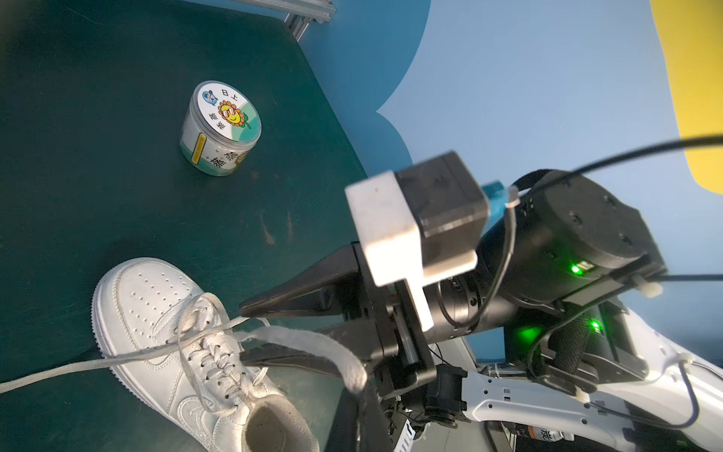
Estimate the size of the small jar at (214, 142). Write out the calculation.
Actual size ≈ 11.2 cm
Endpoints: (202, 171), (236, 90)
Apparent size = √((236 - 202)² + (171 - 90)²) = 88 px
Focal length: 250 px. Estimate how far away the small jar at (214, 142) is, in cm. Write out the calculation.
Distance from the camera = focal length × actual size / apparent size = 250 × 11.2 / 88 = 31.8 cm
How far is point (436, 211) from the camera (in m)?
0.08
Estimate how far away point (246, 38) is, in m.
0.48
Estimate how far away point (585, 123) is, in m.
0.45
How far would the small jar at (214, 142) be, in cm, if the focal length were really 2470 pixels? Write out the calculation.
Distance from the camera = focal length × actual size / apparent size = 2470 × 11.2 / 88 = 314.4 cm
